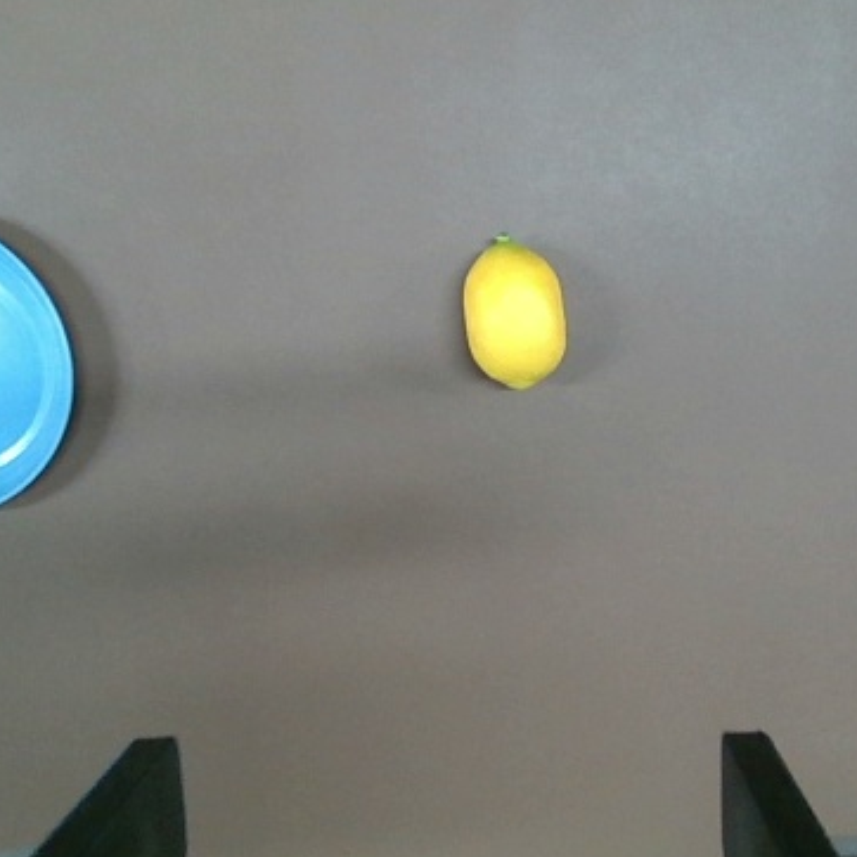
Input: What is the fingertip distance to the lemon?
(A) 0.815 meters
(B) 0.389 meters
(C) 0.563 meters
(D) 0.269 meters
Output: (B)
